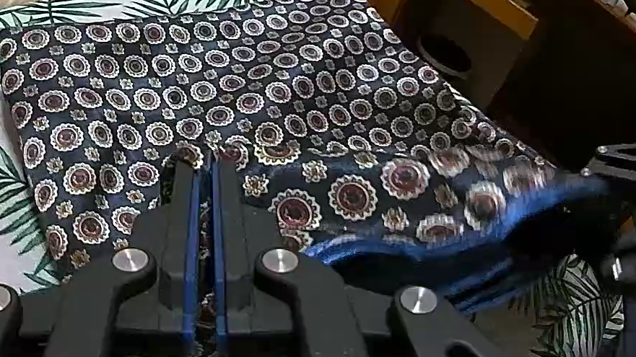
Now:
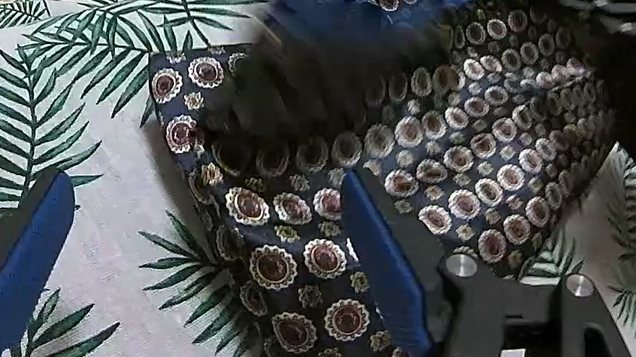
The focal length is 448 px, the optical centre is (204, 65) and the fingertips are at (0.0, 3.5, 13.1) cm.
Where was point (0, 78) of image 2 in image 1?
out of view
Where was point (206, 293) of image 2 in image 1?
[12, 201]
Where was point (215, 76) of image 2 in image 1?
[42, 40]
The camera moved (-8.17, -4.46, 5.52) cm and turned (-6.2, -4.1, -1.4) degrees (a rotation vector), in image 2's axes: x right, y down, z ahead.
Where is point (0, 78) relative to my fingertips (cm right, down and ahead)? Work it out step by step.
Same point in image 1: out of view, so can't triangulate
Estimated depth ≈ 21.1 cm
Right of the camera ≈ -10.4 cm
Down from the camera ≈ 0.7 cm
From the fingertips = (right, down, depth) - fingertips = (-10.4, 0.7, 21.1) - (0.0, 3.5, 13.1) = (-10.4, -2.8, 8.0) cm
Is that point where the fingertips would close? no
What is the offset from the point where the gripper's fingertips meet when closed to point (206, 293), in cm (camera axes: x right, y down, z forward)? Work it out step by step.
Same point in image 1: (12, 201)
Lens distortion: too large to triangulate
Estimated depth ≈ 15.4 cm
Right of the camera ≈ 0.0 cm
Down from the camera ≈ 8.7 cm
From the fingertips = (right, down, depth) - fingertips = (0.0, 8.7, 15.4) - (0.0, 3.5, 13.1) = (0.0, 5.2, 2.3) cm
Is that point where the fingertips would close? no
